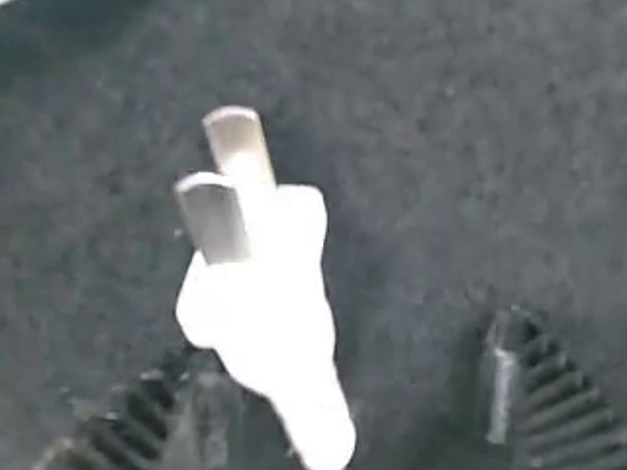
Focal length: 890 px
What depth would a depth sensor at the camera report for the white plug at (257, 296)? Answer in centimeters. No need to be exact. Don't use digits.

Ten centimetres

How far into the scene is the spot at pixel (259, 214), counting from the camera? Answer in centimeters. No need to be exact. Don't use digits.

Ten centimetres

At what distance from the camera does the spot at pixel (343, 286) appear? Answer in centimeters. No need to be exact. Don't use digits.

Twelve centimetres

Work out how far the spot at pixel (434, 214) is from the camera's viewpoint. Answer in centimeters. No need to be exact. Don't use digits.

Eleven centimetres

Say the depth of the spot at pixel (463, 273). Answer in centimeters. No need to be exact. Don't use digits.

Twelve centimetres

